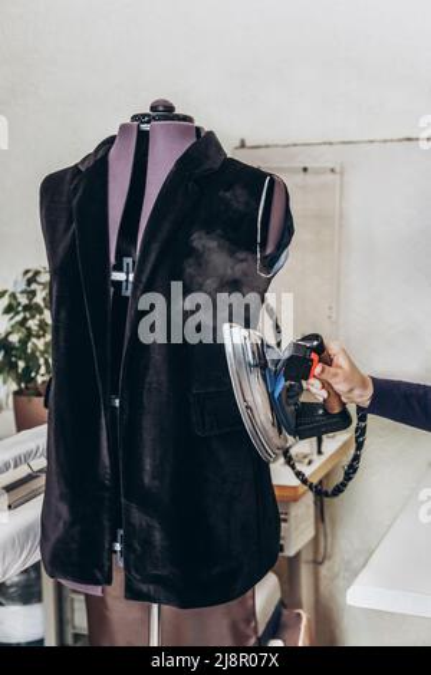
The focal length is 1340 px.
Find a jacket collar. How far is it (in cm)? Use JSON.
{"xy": [151, 240], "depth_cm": 211.5}
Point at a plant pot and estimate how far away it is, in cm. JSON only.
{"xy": [28, 411], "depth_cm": 285.2}
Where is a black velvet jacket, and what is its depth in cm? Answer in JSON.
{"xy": [161, 391], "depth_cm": 213.6}
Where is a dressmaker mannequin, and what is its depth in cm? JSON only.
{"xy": [157, 168], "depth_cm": 217.9}
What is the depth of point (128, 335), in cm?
212.9
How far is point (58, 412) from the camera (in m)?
2.181
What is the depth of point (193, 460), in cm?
215.7
